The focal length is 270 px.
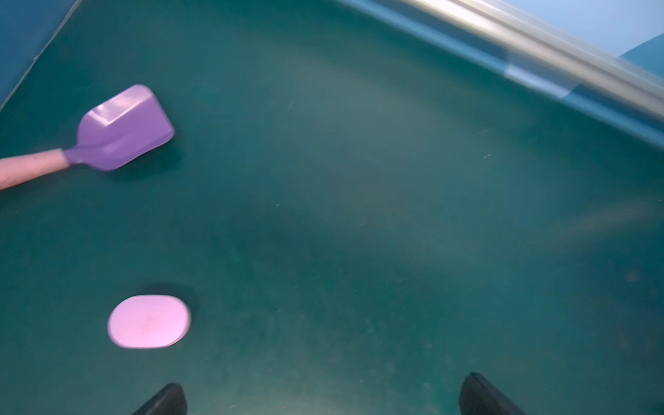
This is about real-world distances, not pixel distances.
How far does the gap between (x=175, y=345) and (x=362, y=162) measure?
28.7cm

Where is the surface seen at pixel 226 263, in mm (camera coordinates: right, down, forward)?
(-111, 56, 273)

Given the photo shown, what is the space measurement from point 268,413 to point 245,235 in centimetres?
16.5

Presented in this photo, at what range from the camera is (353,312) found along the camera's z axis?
0.29 meters

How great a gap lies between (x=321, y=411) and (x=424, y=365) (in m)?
0.12

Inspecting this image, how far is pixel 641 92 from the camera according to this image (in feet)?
1.54

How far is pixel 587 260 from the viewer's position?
0.42m

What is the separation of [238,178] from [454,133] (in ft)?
1.07

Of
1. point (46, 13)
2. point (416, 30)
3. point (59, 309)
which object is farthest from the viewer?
point (416, 30)

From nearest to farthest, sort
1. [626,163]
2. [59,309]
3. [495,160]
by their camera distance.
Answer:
1. [59,309]
2. [495,160]
3. [626,163]

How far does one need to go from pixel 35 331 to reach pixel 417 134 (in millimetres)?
472

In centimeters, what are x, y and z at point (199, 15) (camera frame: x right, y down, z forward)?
(-18.1, -23.8, 38.5)

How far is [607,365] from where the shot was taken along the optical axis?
35.8cm

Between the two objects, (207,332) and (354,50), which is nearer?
(207,332)

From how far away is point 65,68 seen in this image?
0.30 meters

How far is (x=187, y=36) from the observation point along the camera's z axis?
0.37 m

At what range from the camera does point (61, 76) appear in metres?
0.30

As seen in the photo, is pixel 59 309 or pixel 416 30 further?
pixel 416 30

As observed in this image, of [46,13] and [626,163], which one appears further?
[626,163]

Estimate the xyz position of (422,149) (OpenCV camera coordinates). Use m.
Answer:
(0.127, -0.074, 0.407)

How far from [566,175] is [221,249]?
54.3 cm

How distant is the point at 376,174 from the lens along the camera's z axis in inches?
14.47

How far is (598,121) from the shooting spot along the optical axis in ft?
1.82
